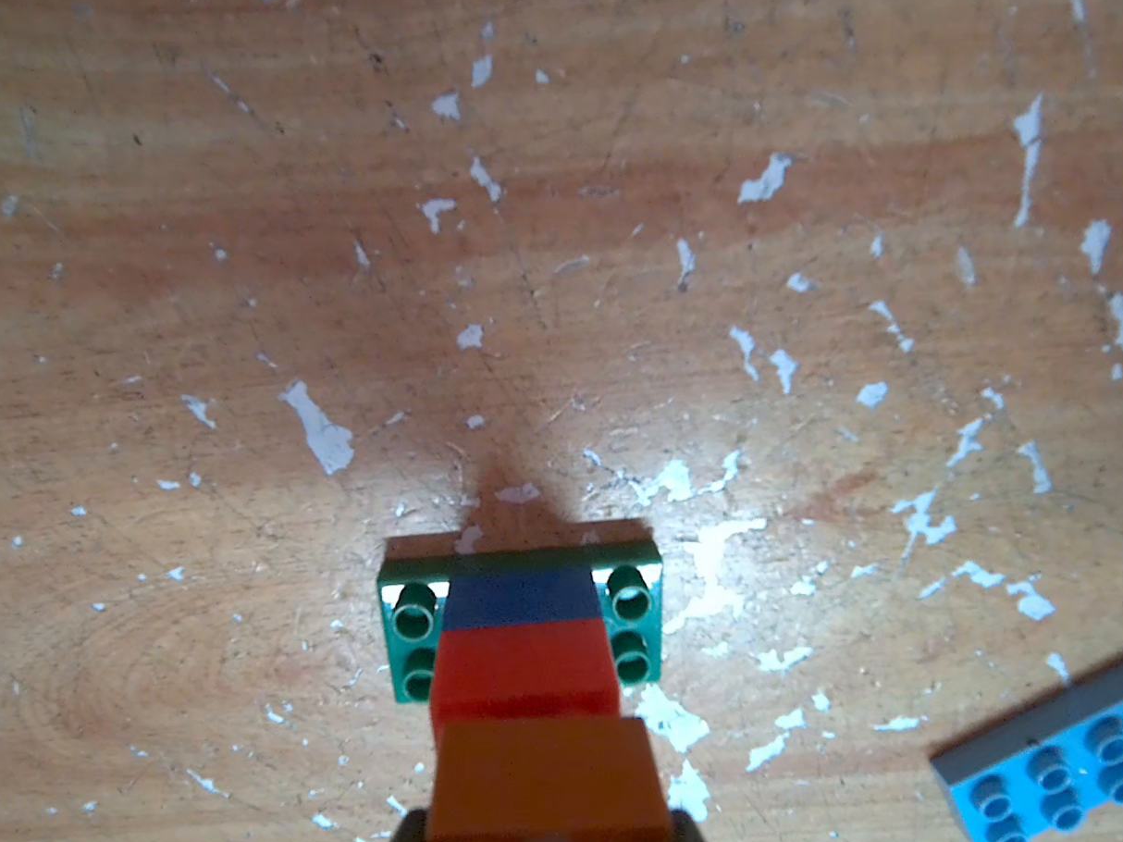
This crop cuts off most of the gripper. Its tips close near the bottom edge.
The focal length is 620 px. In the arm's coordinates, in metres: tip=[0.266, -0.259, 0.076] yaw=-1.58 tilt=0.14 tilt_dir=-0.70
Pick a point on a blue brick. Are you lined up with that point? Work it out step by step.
Blue brick: pixel (522, 599)
Going straight down, the gripper lands at: (540, 839)
Offset right in the image: about 0.000 m
Offset up in the image: about 0.016 m
Image right, in the arm's axes = (cos(yaw), sin(yaw)) = (cos(-1.58), sin(-1.58)) = (-0.009, -1.000)
Image up, in the arm's axes = (-sin(yaw), cos(yaw)) = (1.000, -0.009)
Move = offset right * image right + offset up * image up = 0.000 * (-0.009, -1.000) + 0.016 * (1.000, -0.009) = (0.016, 0.000) m
Target = tip + move = (0.266, -0.259) + (0.016, 0.000) = (0.282, -0.259) m
Length of the move = sqrt(0.016^2 + 0.000^2) = 0.016 m
Lined up (within 0.02 m)? 0.016 < 0.02, so yes
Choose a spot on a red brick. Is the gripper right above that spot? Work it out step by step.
Red brick: pixel (522, 670)
Going straight down, the gripper lands at: (540, 839)
Offset right in the image: about -0.001 m
Offset up in the image: about 0.015 m
Image right, in the arm's axes = (cos(yaw), sin(yaw)) = (cos(-1.58), sin(-1.58)) = (-0.009, -1.000)
Image up, in the arm's axes = (-sin(yaw), cos(yaw)) = (1.000, -0.009)
Move = offset right * image right + offset up * image up = -0.001 * (-0.009, -1.000) + 0.015 * (1.000, -0.009) = (0.015, 0.001) m
Target = tip + move = (0.266, -0.259) + (0.015, 0.001) = (0.281, -0.258) m
Length of the move = sqrt(0.015^2 + 0.001^2) = 0.015 m
Lined up (within 0.02 m)? 0.015 < 0.02, so yes
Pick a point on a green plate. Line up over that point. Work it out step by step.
Green plate: pixel (633, 612)
Going straight down, the gripper lands at: (540, 839)
Offset right in the image: about 0.025 m
Offset up in the image: about 0.007 m
Image right, in the arm's axes = (cos(yaw), sin(yaw)) = (cos(-1.58), sin(-1.58)) = (-0.009, -1.000)
Image up, in the arm's axes = (-sin(yaw), cos(yaw)) = (1.000, -0.009)
Move = offset right * image right + offset up * image up = 0.025 * (-0.009, -1.000) + 0.007 * (1.000, -0.009) = (0.007, -0.025) m
Target = tip + move = (0.266, -0.259) + (0.007, -0.025) = (0.273, -0.284) m
Length of the move = sqrt(0.007^2 + (-0.025)^2) = 0.026 m
Already lined up (within 0.02 m)? 0.026 >= 0.02, so no
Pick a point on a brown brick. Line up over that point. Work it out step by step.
Brown brick: pixel (545, 776)
Going straight down, the gripper lands at: (540, 839)
Offset right in the image: about 0.000 m
Offset up in the image: about 0.018 m
Image right, in the arm's axes = (cos(yaw), sin(yaw)) = (cos(-1.58), sin(-1.58)) = (-0.009, -1.000)
Image up, in the arm's axes = (-sin(yaw), cos(yaw)) = (1.000, -0.009)
Move = offset right * image right + offset up * image up = 0.000 * (-0.009, -1.000) + 0.018 * (1.000, -0.009) = (0.018, 0.000) m
Target = tip + move = (0.266, -0.259) + (0.018, 0.000) = (0.284, -0.259) m
Length of the move = sqrt(0.018^2 + 0.000^2) = 0.018 m
Already lined up (within 0.02 m)? 0.018 < 0.02, so yes
